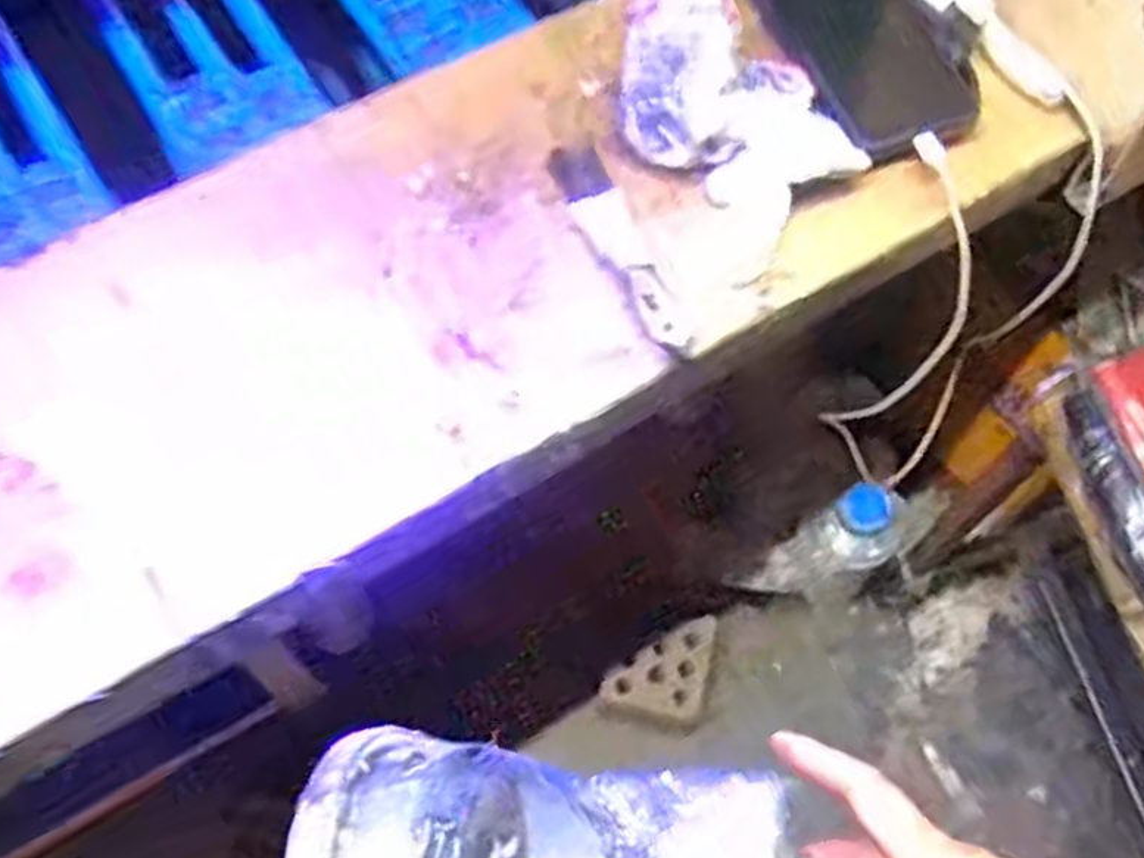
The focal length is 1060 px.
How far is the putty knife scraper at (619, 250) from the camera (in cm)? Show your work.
Endpoints: (557, 147), (690, 351)
Real size ≈ 12.8 cm
Apparent size = √((690 − 557)² + (351 − 147)²) = 244 px
Distance from the camera = focal length × real size ÷ apparent size = 1060 × 12.8 ÷ 244 = 55.6 cm
